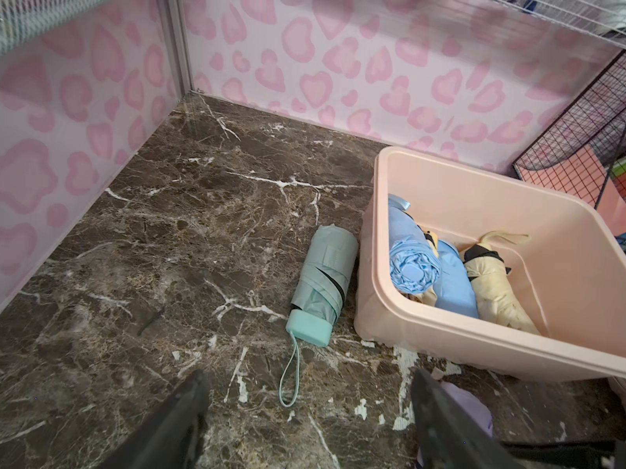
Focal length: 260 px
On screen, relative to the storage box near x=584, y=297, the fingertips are lower.
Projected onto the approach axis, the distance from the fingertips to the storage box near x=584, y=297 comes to 18 centimeters.
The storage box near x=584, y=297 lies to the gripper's right.
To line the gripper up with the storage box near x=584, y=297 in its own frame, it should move 33 centimeters to the right and 12 centimeters down.
